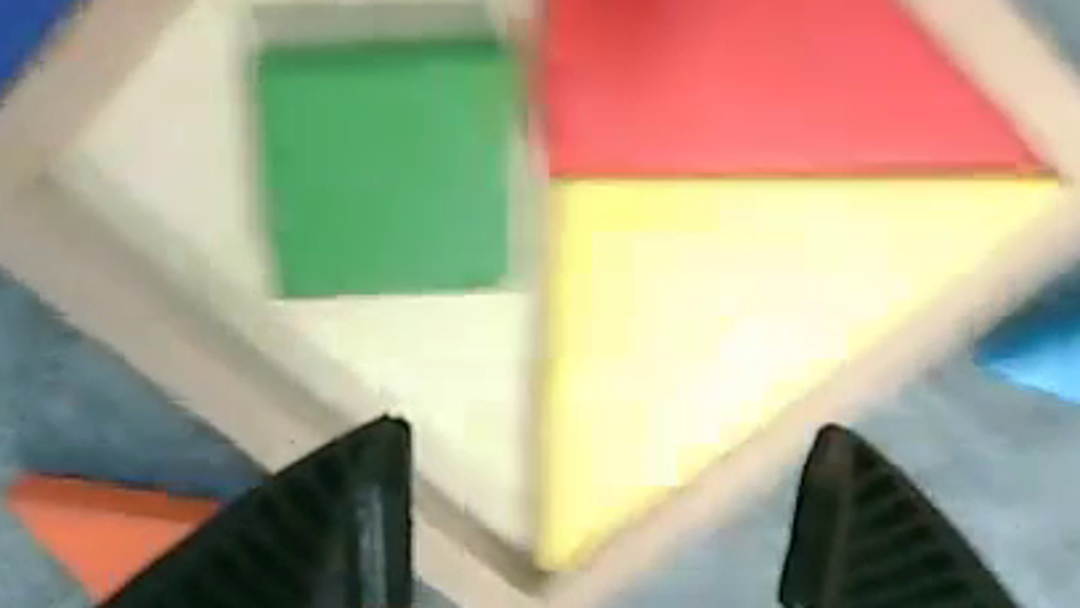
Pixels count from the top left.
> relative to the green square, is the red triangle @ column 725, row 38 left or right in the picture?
right
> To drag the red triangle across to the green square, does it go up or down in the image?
down
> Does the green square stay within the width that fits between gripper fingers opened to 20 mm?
no
